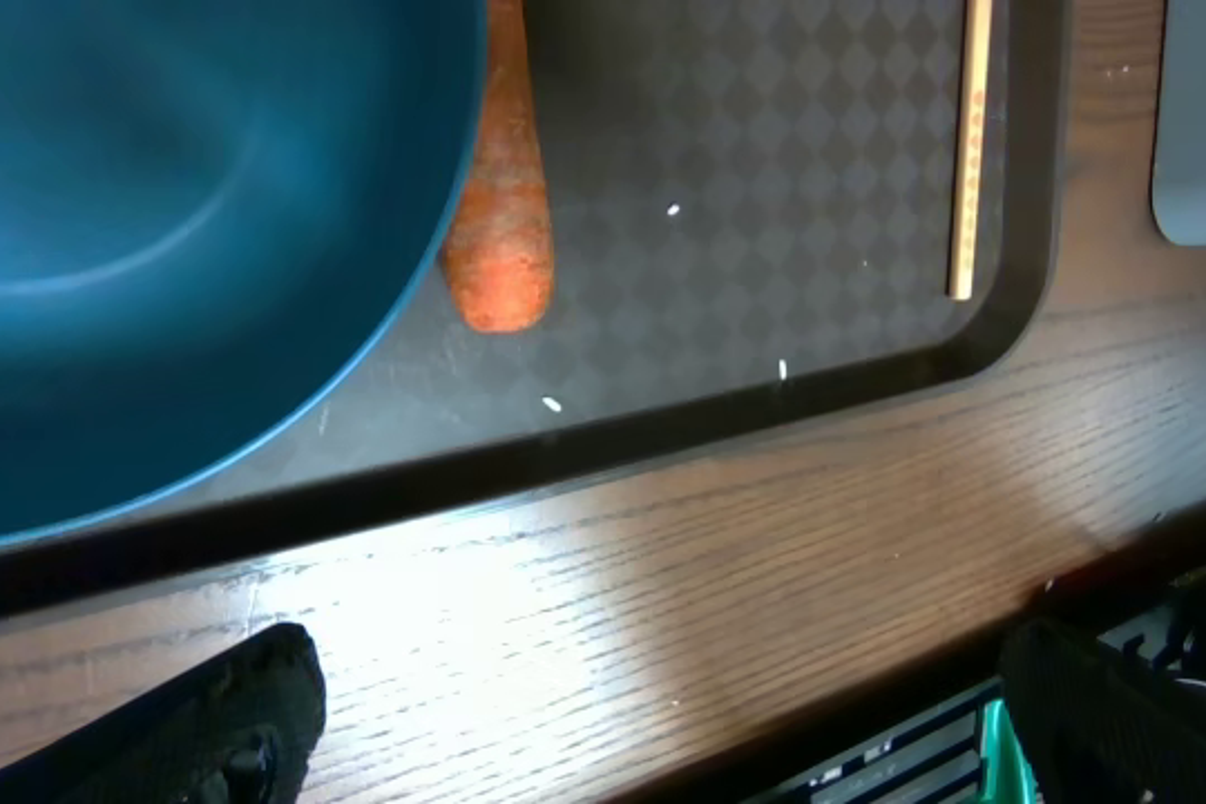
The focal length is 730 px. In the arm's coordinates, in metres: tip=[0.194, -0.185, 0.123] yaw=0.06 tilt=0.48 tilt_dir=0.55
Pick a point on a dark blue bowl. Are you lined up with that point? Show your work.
Dark blue bowl: at (202, 148)
Going straight down, the gripper lands at: (466, 423)
Error right in the picture: about -0.059 m
Error up in the picture: about 0.074 m
Picture right, in the arm's axes = (cos(yaw), sin(yaw)) = (cos(0.06), sin(0.06)) = (0.998, 0.060)
Picture up, in the arm's axes = (-sin(yaw), cos(yaw)) = (-0.060, 0.998)
Move = error right * picture right + error up * picture up = -0.059 * (0.998, 0.060) + 0.074 * (-0.060, 0.998) = (-0.063, 0.070) m
New position = tip + move = (0.194, -0.185) + (-0.063, 0.070) = (0.131, -0.115) m
Length of the move = sqrt((-0.063)^2 + 0.070^2) = 0.094 m
Lined up (within 0.02 m)? 0.094 >= 0.02, so no
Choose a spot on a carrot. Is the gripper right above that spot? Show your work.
Carrot: at (501, 235)
Going straight down, the gripper lands at: (466, 423)
Error right in the picture: about 0.006 m
Error up in the picture: about 0.054 m
Picture right, in the arm's axes = (cos(yaw), sin(yaw)) = (cos(0.06), sin(0.06)) = (0.998, 0.060)
Picture up, in the arm's axes = (-sin(yaw), cos(yaw)) = (-0.060, 0.998)
Move = error right * picture right + error up * picture up = 0.006 * (0.998, 0.060) + 0.054 * (-0.060, 0.998) = (0.003, 0.054) m
New position = tip + move = (0.194, -0.185) + (0.003, 0.054) = (0.197, -0.131) m
Length of the move = sqrt(0.003^2 + 0.054^2) = 0.054 m
Lined up (within 0.02 m)? 0.054 >= 0.02, so no
